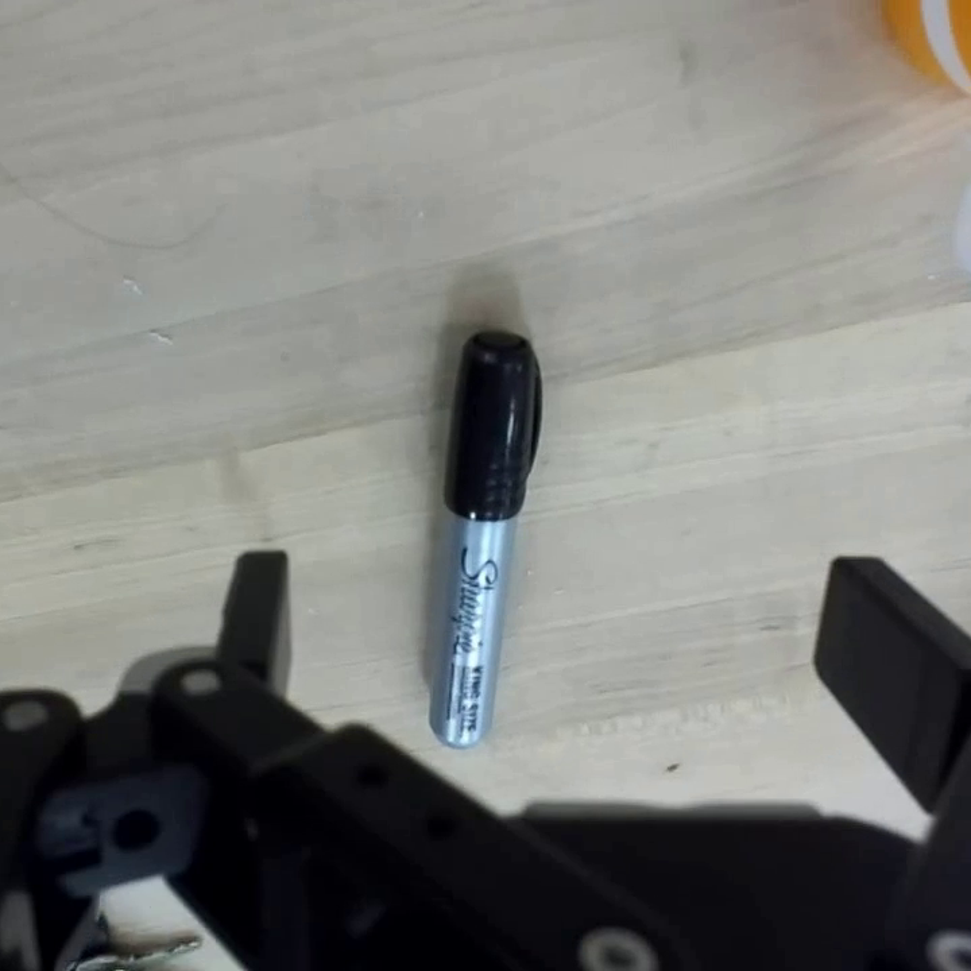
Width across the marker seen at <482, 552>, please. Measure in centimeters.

2.2

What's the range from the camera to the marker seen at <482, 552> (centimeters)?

28.6

